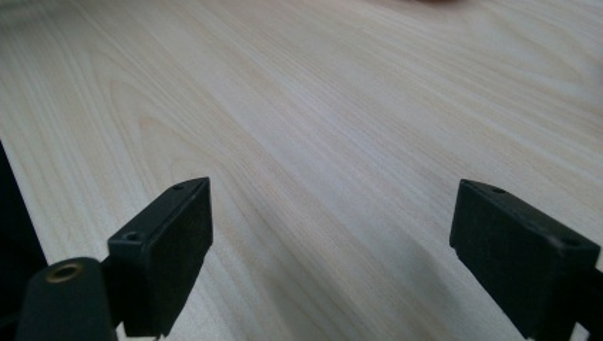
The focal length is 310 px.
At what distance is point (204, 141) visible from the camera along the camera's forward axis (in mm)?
156

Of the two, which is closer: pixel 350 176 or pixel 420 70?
pixel 350 176

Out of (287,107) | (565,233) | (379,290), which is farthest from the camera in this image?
(287,107)

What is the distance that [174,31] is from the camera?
204mm

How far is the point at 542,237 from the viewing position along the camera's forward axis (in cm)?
6.1

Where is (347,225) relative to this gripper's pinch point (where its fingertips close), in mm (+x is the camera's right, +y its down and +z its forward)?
(10, 16, 14)

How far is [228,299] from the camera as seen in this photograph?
0.386 feet

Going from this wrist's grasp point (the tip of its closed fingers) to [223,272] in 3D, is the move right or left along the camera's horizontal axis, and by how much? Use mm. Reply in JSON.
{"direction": "left", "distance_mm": 40}

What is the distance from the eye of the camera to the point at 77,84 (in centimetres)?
19.1

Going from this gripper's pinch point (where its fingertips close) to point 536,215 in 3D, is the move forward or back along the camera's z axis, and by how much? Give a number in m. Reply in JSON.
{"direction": "back", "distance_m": 0.044}

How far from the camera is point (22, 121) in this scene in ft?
0.595

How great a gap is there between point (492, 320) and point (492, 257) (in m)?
0.045

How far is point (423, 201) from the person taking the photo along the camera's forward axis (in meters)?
0.127

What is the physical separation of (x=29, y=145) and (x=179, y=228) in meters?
0.160

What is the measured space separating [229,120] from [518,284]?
13.6 cm

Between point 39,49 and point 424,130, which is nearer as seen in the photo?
point 424,130

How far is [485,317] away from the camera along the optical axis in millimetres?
105

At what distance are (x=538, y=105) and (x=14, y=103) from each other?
0.956 ft

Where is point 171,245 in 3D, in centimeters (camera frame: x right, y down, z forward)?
(-2.9, 1.7, 6.9)

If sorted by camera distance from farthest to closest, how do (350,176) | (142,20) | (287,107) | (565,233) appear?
(142,20)
(287,107)
(350,176)
(565,233)

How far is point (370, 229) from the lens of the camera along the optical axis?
0.124 meters

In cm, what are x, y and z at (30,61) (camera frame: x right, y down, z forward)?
(-18.4, -7.4, 20.9)

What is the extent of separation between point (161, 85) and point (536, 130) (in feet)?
0.637

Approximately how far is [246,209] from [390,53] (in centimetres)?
11.5

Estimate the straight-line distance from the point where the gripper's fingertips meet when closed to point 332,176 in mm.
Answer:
26

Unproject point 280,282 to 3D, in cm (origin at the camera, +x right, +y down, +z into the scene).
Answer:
(-0.8, 4.3, 11.8)

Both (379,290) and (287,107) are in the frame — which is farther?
(287,107)
